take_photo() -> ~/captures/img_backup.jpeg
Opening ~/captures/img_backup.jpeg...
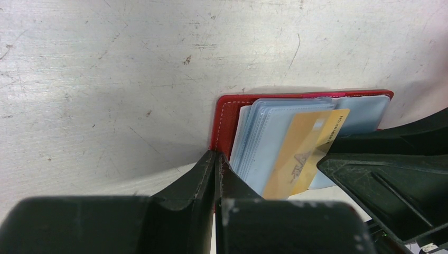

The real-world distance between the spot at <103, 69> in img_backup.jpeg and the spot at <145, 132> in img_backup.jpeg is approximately 3.9 cm.
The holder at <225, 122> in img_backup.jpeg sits 14.0 cm from the camera.
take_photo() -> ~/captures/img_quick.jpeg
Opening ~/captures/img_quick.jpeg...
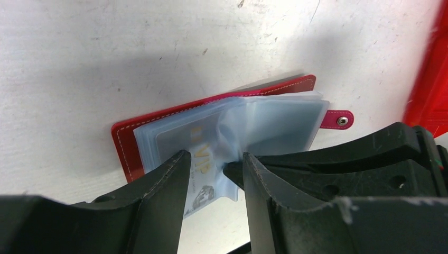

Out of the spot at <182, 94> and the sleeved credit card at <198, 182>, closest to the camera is the spot at <182, 94>.
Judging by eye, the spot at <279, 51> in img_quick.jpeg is 16.4 cm from the camera.
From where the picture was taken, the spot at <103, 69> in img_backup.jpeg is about 9.9 cm away.
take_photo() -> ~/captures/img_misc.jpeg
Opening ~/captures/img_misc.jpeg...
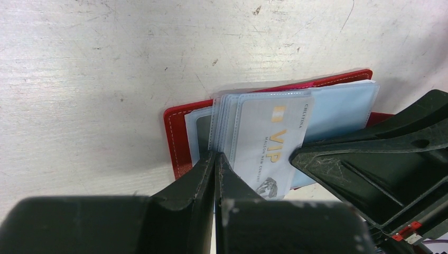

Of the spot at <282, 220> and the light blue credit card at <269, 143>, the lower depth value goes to the spot at <282, 220>.
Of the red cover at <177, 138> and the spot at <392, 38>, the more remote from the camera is the spot at <392, 38>.
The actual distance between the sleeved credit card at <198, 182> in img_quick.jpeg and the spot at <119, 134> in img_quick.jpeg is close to 7.1 cm.
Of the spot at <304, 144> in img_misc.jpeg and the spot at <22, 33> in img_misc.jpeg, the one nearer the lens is the spot at <22, 33> in img_misc.jpeg.
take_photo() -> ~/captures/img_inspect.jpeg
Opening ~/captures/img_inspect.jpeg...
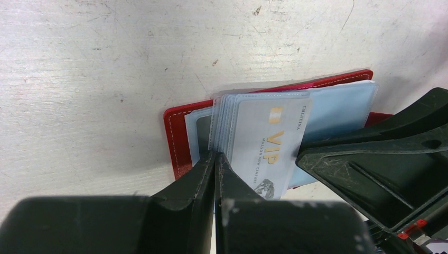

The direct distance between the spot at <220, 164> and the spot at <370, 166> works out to 11.1 cm.
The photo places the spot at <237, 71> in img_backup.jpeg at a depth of 12.6 cm.
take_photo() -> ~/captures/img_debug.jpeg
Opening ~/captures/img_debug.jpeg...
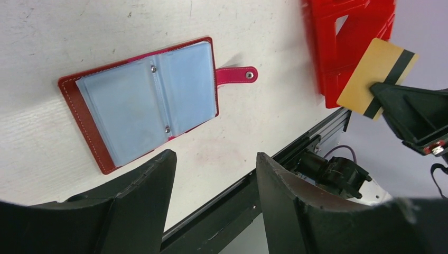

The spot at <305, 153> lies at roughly 57.7 cm from the camera.
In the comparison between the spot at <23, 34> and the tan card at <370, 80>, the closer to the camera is the spot at <23, 34>.
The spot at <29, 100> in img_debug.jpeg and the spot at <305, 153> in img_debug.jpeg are 54.6 cm apart.
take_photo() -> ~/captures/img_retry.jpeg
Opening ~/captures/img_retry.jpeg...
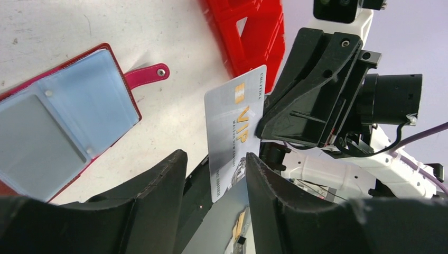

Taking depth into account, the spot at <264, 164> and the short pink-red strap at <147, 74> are 21.9 cm apart.
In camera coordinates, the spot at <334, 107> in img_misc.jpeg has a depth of 16.6 cm.
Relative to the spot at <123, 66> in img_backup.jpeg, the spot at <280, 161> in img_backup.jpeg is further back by 6.4 cm.
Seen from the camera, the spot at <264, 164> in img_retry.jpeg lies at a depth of 11.5 cm.
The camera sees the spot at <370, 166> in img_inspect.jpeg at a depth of 15.5 cm.
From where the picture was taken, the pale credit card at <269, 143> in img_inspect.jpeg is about 15.6 cm away.
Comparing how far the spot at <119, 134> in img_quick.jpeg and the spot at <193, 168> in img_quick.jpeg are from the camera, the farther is the spot at <193, 168> in img_quick.jpeg.
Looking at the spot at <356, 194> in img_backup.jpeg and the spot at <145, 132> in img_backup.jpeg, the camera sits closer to the spot at <145, 132> in img_backup.jpeg.
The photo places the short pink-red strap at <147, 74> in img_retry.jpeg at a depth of 28.2 cm.
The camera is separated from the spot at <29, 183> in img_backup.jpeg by 11.4 cm.
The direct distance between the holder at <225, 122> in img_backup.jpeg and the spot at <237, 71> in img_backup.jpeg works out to 3.1 cm.
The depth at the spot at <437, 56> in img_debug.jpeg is 54.5 cm.
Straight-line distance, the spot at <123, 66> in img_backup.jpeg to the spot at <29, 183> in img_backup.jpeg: 7.8 cm.
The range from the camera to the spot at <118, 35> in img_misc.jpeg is 10.0 cm.
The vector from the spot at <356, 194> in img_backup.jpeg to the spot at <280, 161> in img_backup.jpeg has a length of 6.2 cm.
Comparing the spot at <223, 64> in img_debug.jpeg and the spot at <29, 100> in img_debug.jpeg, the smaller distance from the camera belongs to the spot at <29, 100> in img_debug.jpeg.
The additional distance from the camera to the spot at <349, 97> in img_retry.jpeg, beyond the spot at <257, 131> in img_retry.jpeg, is 4.5 cm.
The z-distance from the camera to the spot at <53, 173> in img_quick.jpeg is 12.4 cm.
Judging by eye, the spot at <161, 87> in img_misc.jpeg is 12.1 cm from the camera.
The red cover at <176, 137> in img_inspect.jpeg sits 13.9 cm from the camera.
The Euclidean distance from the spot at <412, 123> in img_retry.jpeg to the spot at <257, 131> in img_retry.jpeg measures 18.6 cm.
